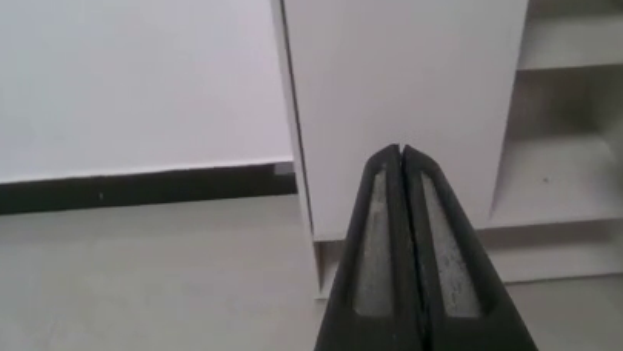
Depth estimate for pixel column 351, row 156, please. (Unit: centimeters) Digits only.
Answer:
48.9
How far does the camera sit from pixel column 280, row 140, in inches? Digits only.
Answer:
28.9
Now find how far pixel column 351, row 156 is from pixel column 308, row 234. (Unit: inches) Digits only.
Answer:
4.5
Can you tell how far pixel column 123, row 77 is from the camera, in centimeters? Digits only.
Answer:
67.7
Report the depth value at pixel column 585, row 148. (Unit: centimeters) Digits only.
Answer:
63.5
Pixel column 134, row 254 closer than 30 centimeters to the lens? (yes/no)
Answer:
No.
